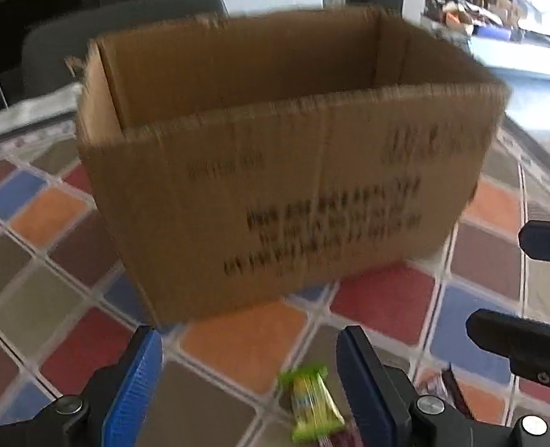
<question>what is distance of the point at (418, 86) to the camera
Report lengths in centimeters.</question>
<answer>Around 26.6 cm</answer>
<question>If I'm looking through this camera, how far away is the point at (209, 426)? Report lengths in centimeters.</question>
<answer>Around 19.4 cm</answer>
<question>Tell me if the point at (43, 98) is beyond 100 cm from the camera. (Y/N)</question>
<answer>N</answer>
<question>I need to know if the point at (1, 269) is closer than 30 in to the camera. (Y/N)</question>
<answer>Y</answer>
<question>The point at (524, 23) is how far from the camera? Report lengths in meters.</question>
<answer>Around 2.059 m</answer>
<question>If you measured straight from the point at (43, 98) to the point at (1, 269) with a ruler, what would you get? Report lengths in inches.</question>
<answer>Around 14.5 in</answer>
